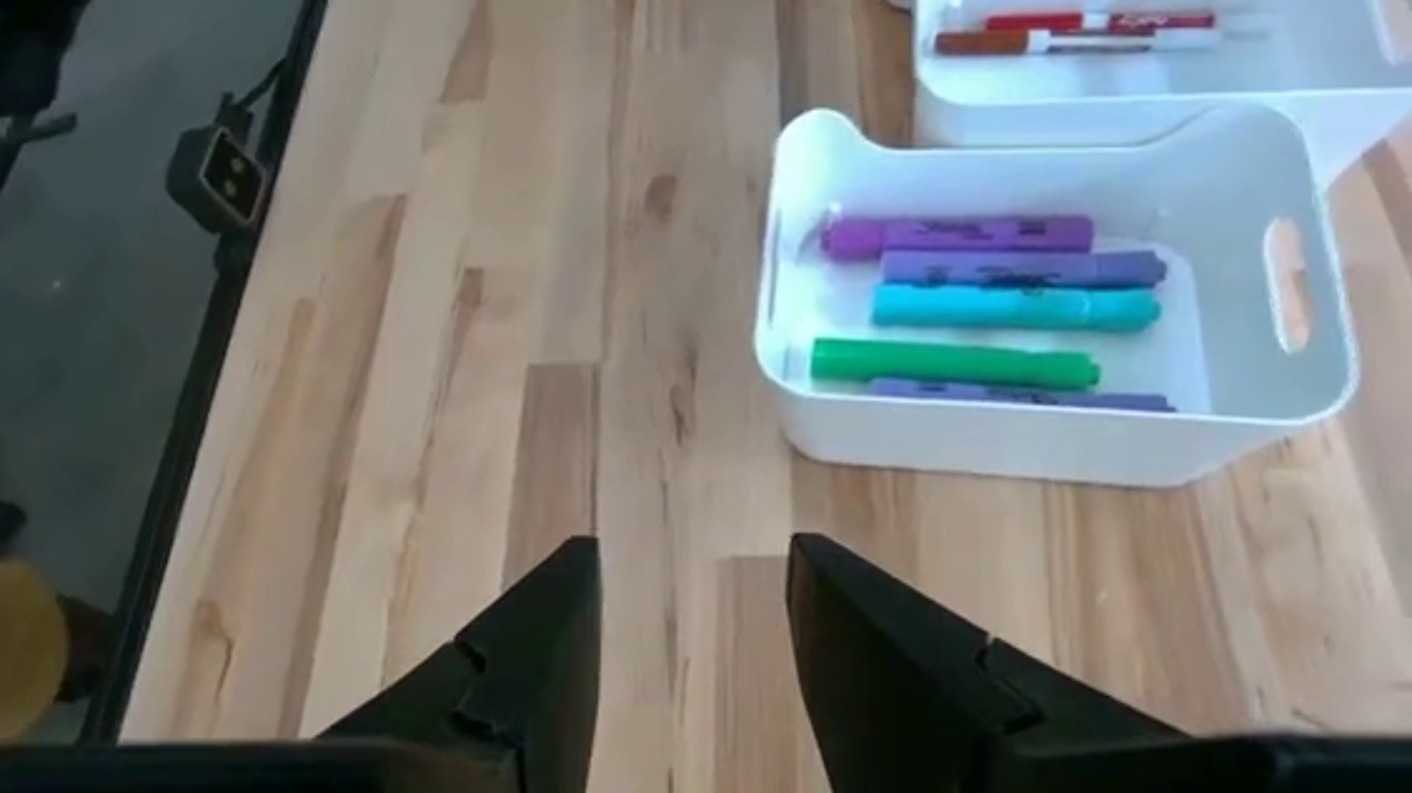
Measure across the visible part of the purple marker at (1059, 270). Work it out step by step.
Physical size: about 11.8 cm
Edges: (885, 270), (1165, 270)
Size in the image = 1165 - 885 = 280 px
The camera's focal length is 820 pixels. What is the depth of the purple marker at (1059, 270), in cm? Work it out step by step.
Depth = focal length * physical size / size in the image = 820 * 11.8 / 280 = 34.6 cm
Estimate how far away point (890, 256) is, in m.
0.379
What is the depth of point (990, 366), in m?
0.348
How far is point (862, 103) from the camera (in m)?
0.444
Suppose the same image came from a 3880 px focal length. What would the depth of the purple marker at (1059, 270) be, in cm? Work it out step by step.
Depth = focal length * physical size / size in the image = 3880 * 11.8 / 280 = 163.5 cm
